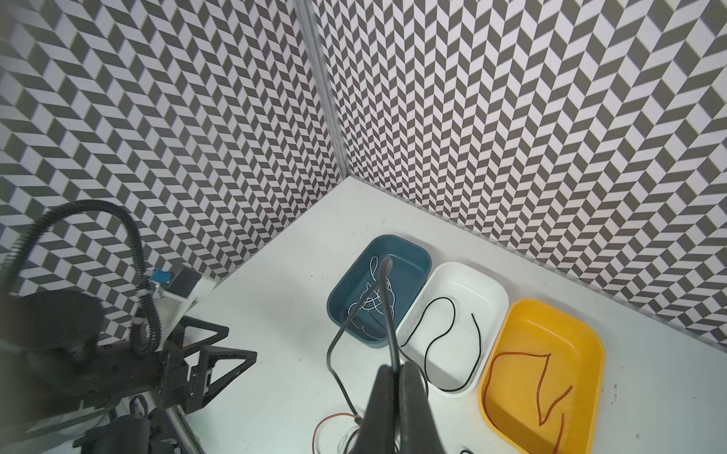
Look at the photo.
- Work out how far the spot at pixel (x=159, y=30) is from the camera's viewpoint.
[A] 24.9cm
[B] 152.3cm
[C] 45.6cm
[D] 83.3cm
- C
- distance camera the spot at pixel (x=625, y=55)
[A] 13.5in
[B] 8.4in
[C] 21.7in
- A
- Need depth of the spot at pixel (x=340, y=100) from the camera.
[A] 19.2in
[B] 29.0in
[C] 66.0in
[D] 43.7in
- B
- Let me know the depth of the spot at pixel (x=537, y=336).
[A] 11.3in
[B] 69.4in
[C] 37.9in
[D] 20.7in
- D
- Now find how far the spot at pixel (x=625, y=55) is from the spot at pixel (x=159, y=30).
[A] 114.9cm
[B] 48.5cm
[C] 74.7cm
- C
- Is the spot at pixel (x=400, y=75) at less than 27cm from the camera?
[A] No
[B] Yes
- A
